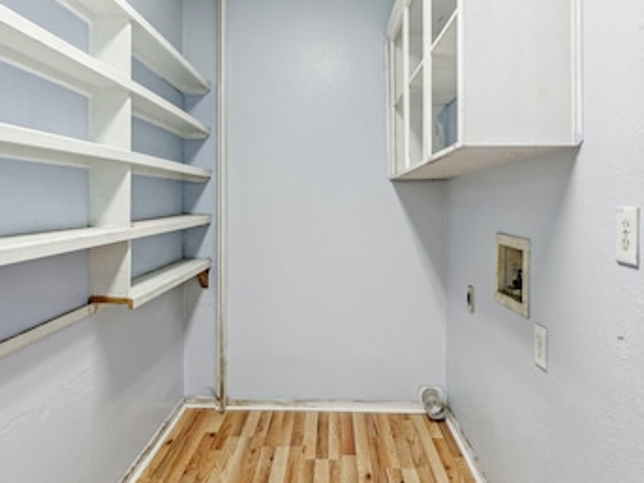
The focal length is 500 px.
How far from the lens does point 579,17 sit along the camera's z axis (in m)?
1.25

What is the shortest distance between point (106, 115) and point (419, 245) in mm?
1805

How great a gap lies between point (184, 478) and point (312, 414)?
83 centimetres

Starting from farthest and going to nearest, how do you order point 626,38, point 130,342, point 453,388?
point 453,388
point 130,342
point 626,38

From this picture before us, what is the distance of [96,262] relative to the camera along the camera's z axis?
5.51 ft

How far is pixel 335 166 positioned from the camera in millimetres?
2817

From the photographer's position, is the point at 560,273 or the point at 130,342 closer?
the point at 560,273

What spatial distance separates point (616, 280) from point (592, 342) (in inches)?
7.7

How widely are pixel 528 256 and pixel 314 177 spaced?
145 cm

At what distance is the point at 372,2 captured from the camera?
108 inches

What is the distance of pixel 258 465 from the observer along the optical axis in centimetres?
230

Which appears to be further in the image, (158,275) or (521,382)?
(158,275)

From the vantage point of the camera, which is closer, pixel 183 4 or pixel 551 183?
pixel 551 183

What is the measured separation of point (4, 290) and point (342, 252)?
6.04 feet

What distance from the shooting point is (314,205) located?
284cm

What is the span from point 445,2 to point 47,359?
1821mm

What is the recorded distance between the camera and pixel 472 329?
236 cm

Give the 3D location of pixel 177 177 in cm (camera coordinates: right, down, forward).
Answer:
(-71, -32, 241)

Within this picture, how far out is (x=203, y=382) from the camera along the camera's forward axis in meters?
2.93

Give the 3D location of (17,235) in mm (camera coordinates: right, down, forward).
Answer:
(-797, -19, 1294)

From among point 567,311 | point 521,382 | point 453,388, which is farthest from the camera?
point 453,388

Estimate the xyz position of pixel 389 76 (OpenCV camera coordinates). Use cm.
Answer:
(37, -93, 272)

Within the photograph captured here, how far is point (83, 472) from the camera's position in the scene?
1.75 metres
